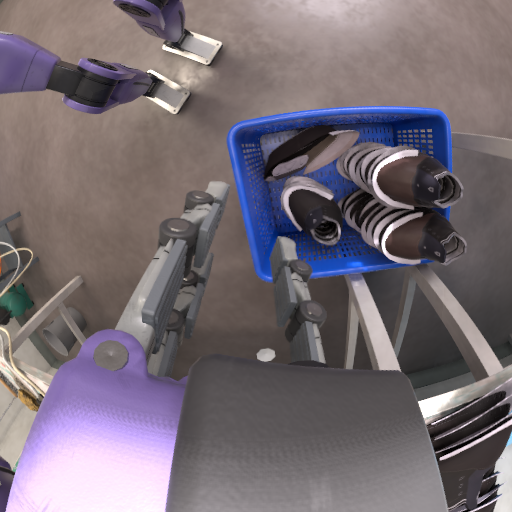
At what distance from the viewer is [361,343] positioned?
111.1 centimetres

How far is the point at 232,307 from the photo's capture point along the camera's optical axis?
1.08 metres

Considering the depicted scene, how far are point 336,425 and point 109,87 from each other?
49.8 centimetres

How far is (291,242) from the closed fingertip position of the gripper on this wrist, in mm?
34

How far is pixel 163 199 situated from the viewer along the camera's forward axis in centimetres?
87.8

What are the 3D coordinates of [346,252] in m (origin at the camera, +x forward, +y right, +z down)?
(0.677, 0.267, -0.010)

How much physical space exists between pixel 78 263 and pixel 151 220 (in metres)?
0.62

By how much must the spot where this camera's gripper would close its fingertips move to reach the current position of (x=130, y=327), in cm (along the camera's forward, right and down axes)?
(-10.0, -2.5, 1.8)

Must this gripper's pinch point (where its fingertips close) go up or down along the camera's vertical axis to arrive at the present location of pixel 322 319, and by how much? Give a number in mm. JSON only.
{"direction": "down", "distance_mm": 30}

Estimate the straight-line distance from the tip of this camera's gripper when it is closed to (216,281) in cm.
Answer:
89.5

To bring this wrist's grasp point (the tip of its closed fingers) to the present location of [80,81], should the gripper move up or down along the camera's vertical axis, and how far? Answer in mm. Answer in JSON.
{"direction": "up", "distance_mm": 294}

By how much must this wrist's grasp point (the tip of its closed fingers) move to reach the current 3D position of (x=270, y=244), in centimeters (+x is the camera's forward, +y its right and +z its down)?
(61.6, 5.3, -3.7)

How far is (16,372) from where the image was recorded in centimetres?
31.2

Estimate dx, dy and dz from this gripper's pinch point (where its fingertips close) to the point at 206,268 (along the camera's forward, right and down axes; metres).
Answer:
(0.006, -0.026, 0.008)

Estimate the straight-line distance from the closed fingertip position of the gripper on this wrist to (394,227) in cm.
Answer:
47.8

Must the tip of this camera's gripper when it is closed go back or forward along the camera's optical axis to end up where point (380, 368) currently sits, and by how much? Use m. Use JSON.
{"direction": "forward", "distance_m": 0.235}

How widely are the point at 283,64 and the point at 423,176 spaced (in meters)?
0.57

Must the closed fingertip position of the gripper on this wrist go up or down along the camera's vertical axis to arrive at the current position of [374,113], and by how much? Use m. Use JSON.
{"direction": "up", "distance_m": 0.312}

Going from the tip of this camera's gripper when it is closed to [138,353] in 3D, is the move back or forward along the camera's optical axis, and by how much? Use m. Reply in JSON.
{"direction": "back", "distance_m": 0.111}

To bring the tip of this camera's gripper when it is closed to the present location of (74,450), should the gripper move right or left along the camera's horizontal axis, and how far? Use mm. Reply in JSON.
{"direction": "left", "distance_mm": 21}
